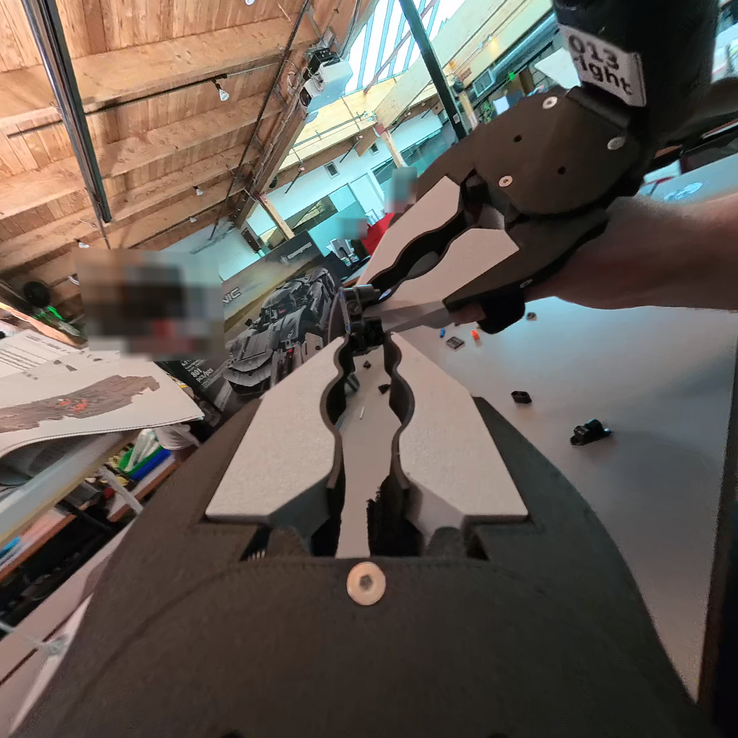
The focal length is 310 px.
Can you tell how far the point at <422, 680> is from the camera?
The camera is 4.0 cm from the point at <422, 680>.
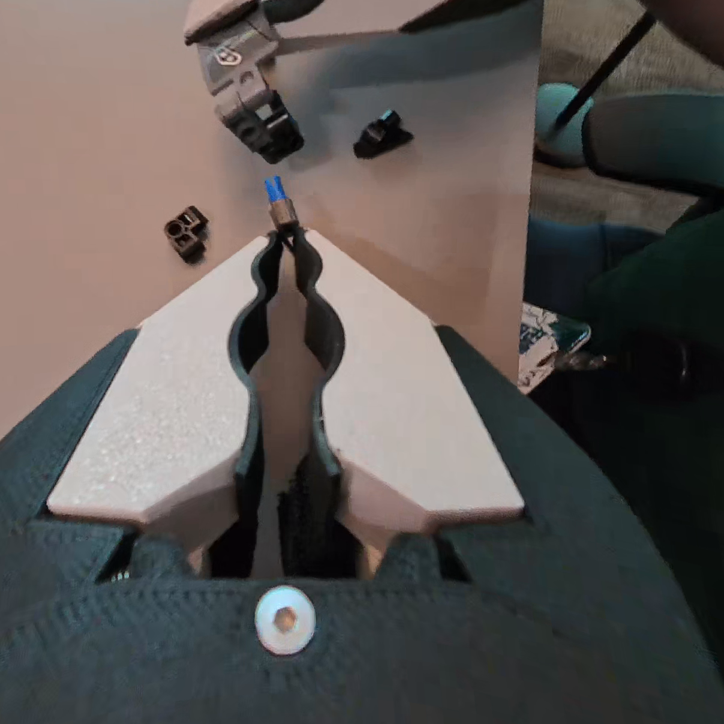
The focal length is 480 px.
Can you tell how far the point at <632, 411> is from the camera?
The camera is 25.0 cm from the point at <632, 411>.
